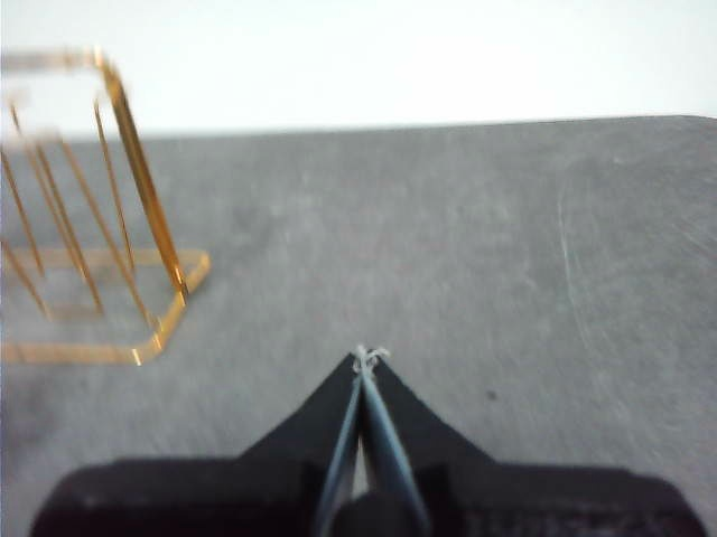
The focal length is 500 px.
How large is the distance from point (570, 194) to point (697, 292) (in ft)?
0.583

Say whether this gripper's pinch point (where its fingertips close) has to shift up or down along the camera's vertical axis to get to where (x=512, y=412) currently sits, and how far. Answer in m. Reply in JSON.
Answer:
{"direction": "down", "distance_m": 0.054}

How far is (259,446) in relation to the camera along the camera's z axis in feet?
0.272

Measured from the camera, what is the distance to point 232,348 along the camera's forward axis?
338mm

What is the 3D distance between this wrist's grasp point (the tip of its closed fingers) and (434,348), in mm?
199

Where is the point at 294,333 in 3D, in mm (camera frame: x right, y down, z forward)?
(-50, 46, 347)

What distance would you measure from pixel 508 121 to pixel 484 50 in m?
0.103

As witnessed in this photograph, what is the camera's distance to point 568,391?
0.949 feet

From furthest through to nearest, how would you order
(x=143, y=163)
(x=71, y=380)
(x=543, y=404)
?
(x=143, y=163) > (x=71, y=380) > (x=543, y=404)

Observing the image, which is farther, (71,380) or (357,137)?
(357,137)

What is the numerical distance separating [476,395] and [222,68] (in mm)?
613

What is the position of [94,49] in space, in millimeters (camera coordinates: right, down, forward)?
(-379, -302, 704)

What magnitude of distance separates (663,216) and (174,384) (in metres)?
0.431

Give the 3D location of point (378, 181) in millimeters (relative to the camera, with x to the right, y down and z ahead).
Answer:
(12, -96, 567)

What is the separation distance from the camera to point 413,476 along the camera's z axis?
0.073 meters

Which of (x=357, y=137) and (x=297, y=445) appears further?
(x=357, y=137)

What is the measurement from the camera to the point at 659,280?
37.5 cm

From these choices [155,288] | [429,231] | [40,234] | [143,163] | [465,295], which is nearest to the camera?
[143,163]

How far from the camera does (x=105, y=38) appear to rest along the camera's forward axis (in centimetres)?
69.7

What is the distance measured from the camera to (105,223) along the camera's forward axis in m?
0.516

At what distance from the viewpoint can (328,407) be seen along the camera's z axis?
0.315 ft

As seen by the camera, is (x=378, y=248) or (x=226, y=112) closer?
(x=378, y=248)

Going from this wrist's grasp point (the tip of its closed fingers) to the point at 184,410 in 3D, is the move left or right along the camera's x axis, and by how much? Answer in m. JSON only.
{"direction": "left", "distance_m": 0.106}

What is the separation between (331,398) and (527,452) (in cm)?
19.1

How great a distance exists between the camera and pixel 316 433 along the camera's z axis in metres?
0.087

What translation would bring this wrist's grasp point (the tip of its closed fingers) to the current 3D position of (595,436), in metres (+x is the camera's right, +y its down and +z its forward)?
(0.118, 0.062, 0.128)

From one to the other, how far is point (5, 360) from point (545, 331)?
1.182ft
